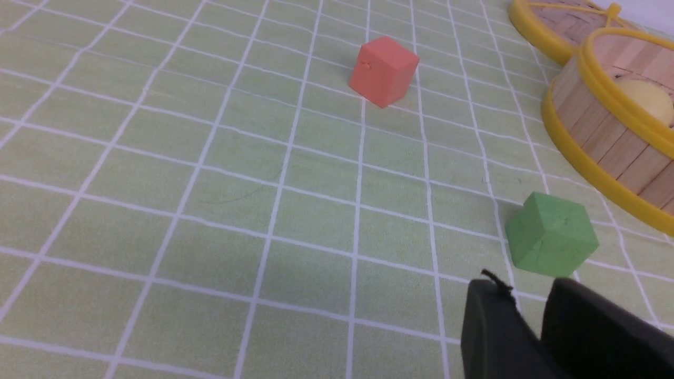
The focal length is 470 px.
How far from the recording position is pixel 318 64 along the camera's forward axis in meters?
0.39

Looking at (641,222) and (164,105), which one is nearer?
(164,105)

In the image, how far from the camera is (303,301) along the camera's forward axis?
0.23 m

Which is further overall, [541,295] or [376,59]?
[376,59]

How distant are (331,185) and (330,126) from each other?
6.0 cm

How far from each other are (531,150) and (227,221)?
262 mm

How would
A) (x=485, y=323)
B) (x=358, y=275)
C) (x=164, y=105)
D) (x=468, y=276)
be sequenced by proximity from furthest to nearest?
1. (x=164, y=105)
2. (x=468, y=276)
3. (x=358, y=275)
4. (x=485, y=323)

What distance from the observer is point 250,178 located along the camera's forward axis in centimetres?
28.1

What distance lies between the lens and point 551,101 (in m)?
0.43

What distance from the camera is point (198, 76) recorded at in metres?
0.33

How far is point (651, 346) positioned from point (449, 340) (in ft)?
0.53

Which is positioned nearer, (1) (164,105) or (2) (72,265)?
(2) (72,265)

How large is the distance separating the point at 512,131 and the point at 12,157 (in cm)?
35.3

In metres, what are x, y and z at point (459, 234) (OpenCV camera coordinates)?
(0.075, 0.024, 0.298)

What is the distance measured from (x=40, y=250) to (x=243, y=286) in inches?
3.61

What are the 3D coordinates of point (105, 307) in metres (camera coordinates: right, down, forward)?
(-0.101, 0.048, 0.206)

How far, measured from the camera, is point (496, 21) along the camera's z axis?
57.5 cm

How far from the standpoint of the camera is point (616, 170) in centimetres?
36.7

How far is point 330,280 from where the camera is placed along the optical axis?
0.811ft

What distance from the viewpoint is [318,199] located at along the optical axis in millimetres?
285

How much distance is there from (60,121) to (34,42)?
0.267ft

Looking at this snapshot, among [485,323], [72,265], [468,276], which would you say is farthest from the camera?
[468,276]

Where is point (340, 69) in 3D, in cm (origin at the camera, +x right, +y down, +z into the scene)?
(0.1, -10.5, 39.6)
